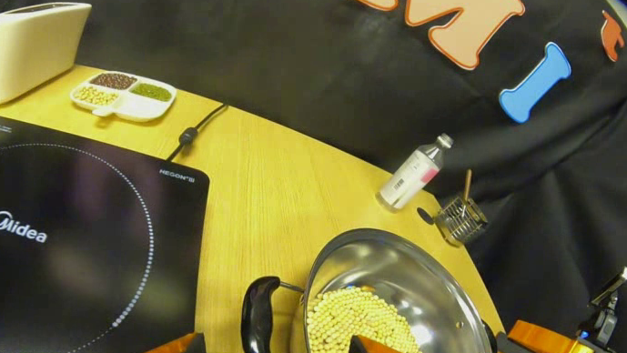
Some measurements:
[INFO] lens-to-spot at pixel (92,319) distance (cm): 11.3
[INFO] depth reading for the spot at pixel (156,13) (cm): 39.4
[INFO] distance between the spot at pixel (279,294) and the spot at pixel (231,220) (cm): 10.7
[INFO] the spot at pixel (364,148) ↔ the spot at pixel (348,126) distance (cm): 8.0
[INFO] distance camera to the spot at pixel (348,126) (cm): 61.8
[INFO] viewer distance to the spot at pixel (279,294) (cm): 25.7
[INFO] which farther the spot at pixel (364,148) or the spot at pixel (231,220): spot at pixel (364,148)
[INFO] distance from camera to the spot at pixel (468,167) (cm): 68.5
